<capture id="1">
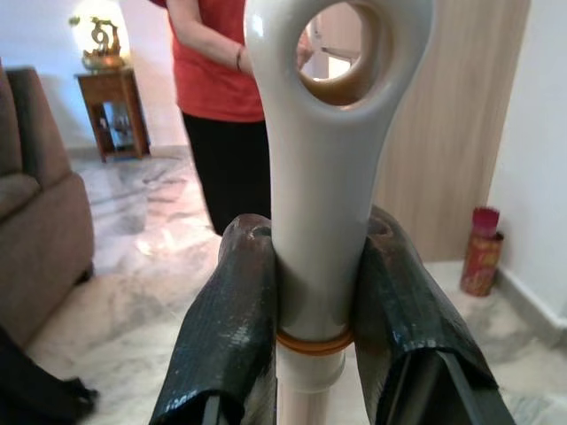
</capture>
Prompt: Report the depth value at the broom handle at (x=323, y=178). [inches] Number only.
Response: 2.6

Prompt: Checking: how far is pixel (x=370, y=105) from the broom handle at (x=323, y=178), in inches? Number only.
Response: 0.6

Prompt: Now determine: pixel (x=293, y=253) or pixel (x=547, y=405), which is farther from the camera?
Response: pixel (x=547, y=405)

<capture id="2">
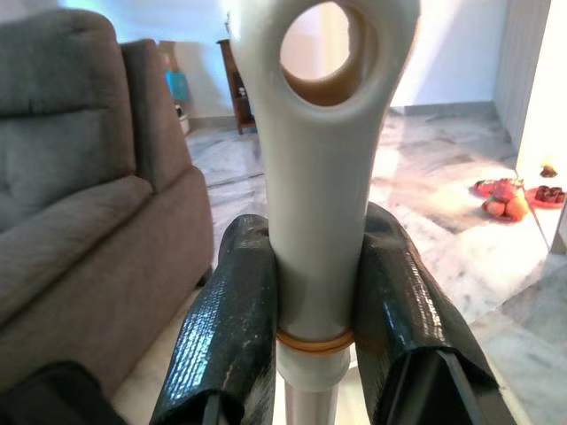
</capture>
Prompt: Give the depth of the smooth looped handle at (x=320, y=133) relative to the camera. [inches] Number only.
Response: 2.3

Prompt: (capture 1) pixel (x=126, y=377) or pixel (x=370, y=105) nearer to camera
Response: pixel (x=370, y=105)

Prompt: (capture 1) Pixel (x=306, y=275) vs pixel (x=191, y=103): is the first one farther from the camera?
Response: No

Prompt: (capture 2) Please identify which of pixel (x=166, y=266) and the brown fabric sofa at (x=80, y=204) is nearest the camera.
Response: brown fabric sofa at (x=80, y=204)

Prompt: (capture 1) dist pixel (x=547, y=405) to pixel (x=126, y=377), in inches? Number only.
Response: 43.0

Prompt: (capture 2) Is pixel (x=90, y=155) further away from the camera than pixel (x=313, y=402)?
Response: Yes

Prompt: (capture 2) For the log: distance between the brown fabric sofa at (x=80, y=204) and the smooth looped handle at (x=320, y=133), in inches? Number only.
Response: 34.2

